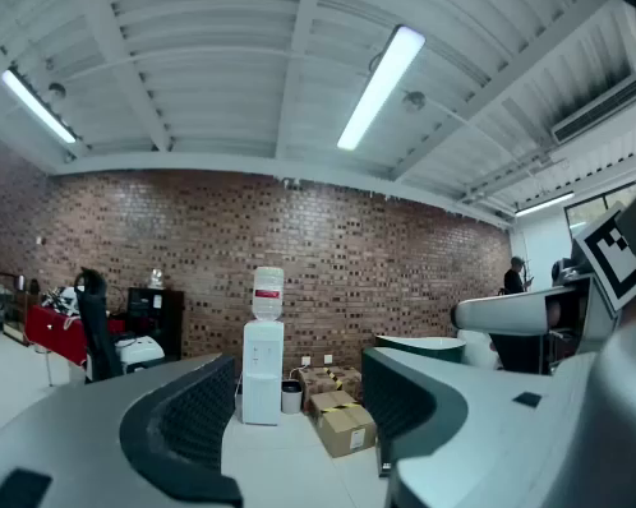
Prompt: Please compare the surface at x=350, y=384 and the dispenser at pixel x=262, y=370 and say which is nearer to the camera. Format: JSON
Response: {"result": "dispenser at pixel x=262, y=370"}

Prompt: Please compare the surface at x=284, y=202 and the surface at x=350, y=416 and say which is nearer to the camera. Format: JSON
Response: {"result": "surface at x=350, y=416"}

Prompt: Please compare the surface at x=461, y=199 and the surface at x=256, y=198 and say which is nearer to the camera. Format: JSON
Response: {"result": "surface at x=256, y=198"}

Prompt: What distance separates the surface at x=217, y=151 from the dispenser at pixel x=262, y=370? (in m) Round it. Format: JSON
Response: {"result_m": 2.4}

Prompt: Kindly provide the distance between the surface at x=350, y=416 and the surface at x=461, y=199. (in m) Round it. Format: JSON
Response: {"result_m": 3.7}

